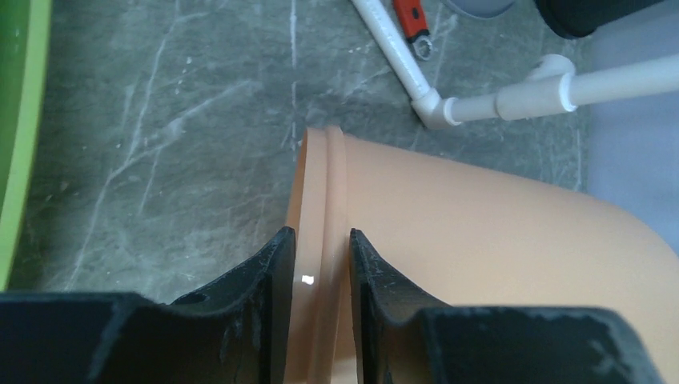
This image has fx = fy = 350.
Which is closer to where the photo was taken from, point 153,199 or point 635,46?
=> Point 153,199.
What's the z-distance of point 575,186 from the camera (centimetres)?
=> About 63.1 cm.
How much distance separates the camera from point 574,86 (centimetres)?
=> About 28.3 cm.
